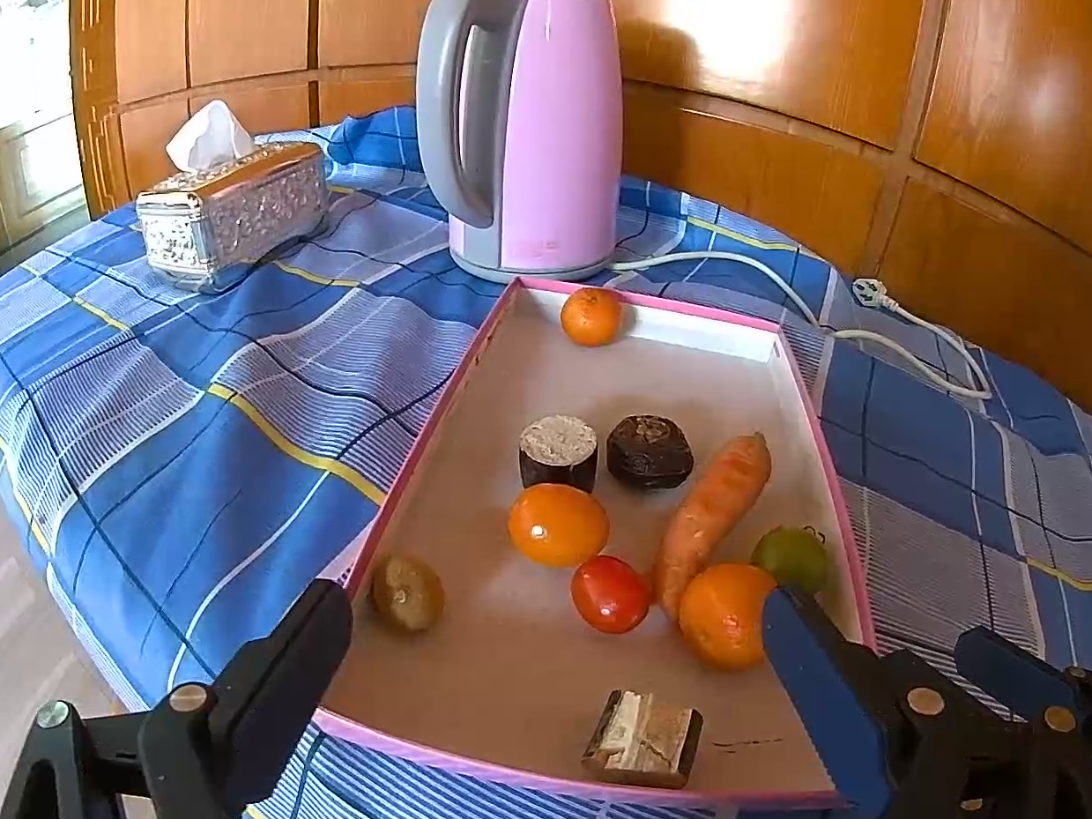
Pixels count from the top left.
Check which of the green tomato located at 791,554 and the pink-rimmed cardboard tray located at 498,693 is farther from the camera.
the green tomato
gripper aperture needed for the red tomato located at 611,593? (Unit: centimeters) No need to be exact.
3 centimeters
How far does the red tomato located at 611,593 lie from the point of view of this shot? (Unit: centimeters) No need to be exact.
18 centimeters
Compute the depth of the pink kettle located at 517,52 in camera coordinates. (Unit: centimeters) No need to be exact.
30 centimeters
